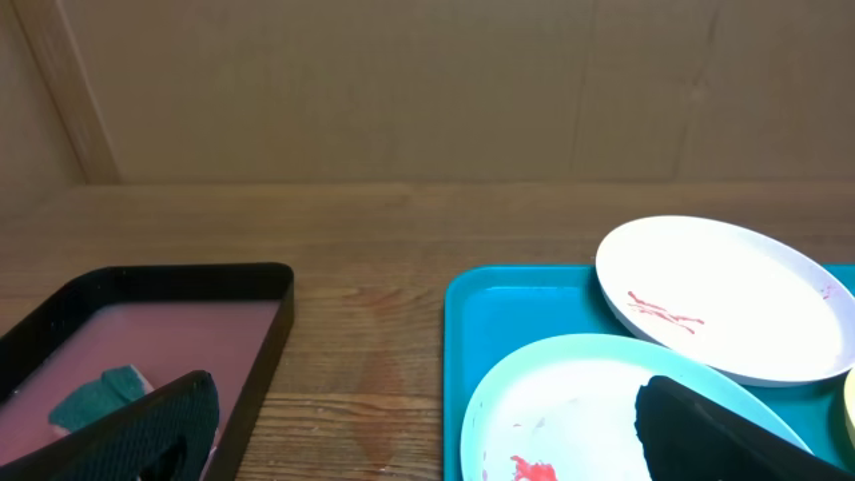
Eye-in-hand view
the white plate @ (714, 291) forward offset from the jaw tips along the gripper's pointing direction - 0.240 metres
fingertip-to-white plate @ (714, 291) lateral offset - Right by 0.243 metres
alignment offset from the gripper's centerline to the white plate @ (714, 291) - Right by 0.243 metres, down by 0.127 metres
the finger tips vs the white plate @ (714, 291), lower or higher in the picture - Lower
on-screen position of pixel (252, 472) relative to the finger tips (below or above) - Below
